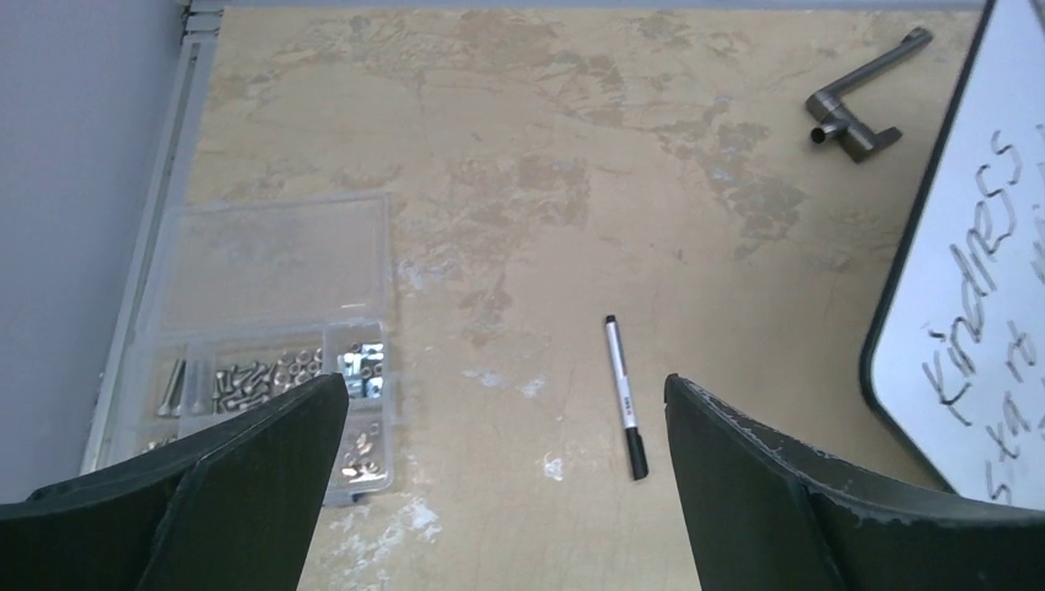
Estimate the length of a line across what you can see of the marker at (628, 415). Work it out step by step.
Real size ~ 14.2 cm
Endpoints: (609, 315), (641, 478)
Size in pixels = sqrt((641 - 609)**2 + (478 - 315)**2) = 166 px
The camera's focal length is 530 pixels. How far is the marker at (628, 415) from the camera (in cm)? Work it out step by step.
Distance from the camera = focal length * real size / size in pixels = 530 * 14.2 / 166 = 45.3 cm
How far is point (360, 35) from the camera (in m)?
0.593
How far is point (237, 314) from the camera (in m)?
0.462
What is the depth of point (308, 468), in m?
0.121
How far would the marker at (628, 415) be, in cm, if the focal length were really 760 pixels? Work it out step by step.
Distance from the camera = focal length * real size / size in pixels = 760 * 14.2 / 166 = 65.0 cm
